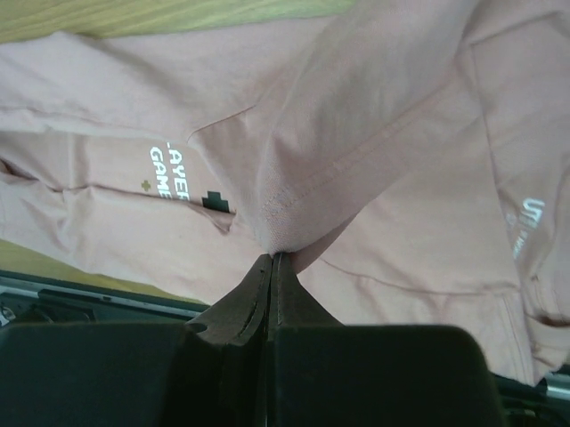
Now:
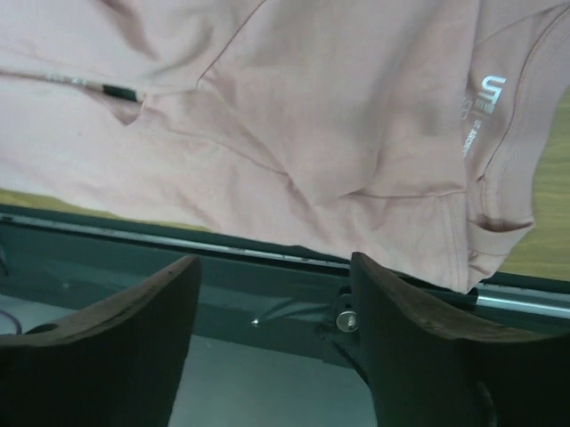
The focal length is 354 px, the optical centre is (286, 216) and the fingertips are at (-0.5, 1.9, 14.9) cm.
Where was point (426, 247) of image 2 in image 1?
[488, 340]
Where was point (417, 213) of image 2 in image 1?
[476, 309]
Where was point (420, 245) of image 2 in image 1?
[482, 338]
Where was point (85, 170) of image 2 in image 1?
[181, 264]
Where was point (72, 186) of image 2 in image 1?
[169, 277]
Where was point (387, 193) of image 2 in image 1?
[446, 290]
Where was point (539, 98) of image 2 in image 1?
out of view
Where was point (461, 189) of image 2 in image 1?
[516, 287]
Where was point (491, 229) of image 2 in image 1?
[550, 323]
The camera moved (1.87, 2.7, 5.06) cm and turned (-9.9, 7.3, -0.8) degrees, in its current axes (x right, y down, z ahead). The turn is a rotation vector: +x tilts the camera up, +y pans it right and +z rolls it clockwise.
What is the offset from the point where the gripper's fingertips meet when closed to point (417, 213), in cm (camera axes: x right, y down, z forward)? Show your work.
Same point in image 1: (476, 309)
Lens distortion: small
Corrected for the turn = (476, 309) rotated by (9.9, -7.3, 0.8) degrees = (416, 245)
Parallax in y = 245 − 213 = 32 px
Pixels from centre = 245 − 216 = 29 px
Depth = (focal length × move down − pixels from centre × move ahead) ÷ parallax = (354 × 2.7 − 29 × 5.06) ÷ 32 = (955.8 − 146.74) ÷ 32 = 809.06 ÷ 32 = 25.3 cm
Right of the camera = (x − centre x) × depth ÷ focal length = (417 − 286) × 25.3 ÷ 354 = 9.4 cm
Down from the camera = (y − centre y) × depth ÷ focal length = (213 − 216) × 25.3 ÷ 354 = -0.2 cm
From the fingertips = (right, down, depth) − fingertips = (9.4, -0.2, 25.3) − (-0.5, 1.9, 14.9) = (9.9, -2.1, 10.4) cm
Would the fingertips close on that exact spot? no
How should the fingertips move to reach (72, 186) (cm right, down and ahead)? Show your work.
Same point in image 1: (169, 277)
Lens distortion: small
Corrected for the turn = (169, 277) rotated by (9.9, -7.3, 0.8) degrees = (118, 215)
Parallax in x = 118 − 72 = 46 px
Pixels from centre = 118 − 286 = -168 px
Depth = (focal length × move right − pixels from centre × move ahead) ÷ parallax = (354 × 1.87 − (-168) × 5.06) ÷ 46 = (661.98 − (-850.08)) ÷ 46 = 1512.06 ÷ 46 = 32.9 cm
Right of the camera ≈ -20.2 cm
Down from the camera ≈ -2.8 cm
From the fingertips = (right, down, depth) − fingertips = (-20.2, -2.8, 32.9) − (-0.5, 1.9, 14.9) = (-19.7, -4.7, 18.0) cm
Would the fingertips close on that exact spot? no
